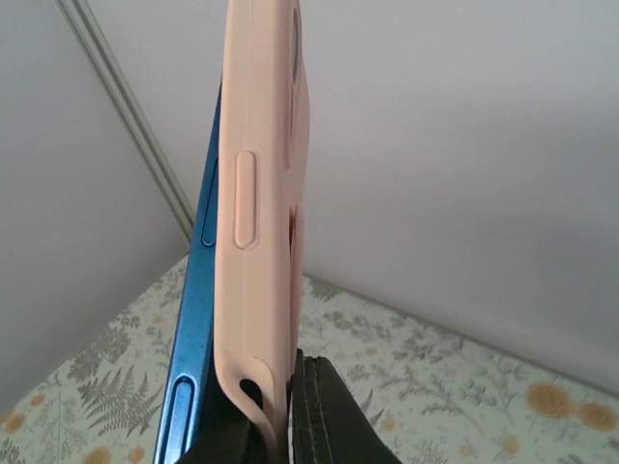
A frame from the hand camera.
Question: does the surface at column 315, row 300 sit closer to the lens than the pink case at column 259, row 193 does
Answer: no

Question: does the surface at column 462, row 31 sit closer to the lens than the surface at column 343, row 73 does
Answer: yes

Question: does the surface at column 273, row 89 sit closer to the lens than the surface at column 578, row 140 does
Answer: yes

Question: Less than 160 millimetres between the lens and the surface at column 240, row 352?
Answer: yes

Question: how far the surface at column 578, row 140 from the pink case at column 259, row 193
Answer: About 312 millimetres.

